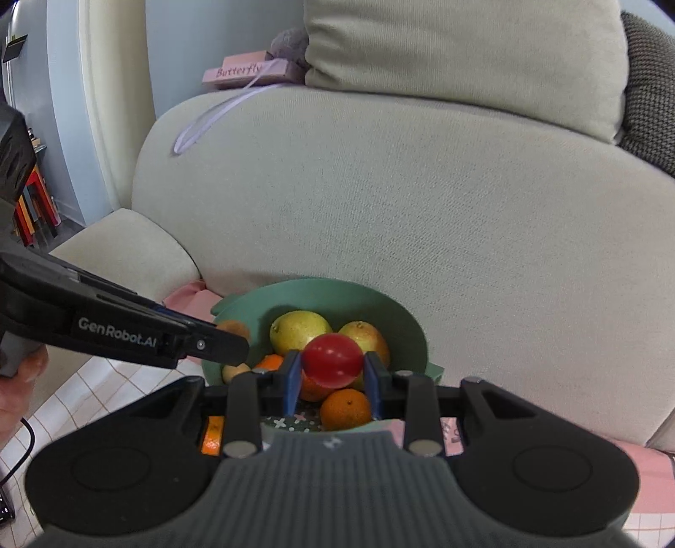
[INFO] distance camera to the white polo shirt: Not found.
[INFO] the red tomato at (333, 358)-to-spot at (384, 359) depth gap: 15.1 cm.
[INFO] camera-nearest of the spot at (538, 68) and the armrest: The spot at (538, 68).
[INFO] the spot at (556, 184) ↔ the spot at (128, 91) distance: 186.0 cm.
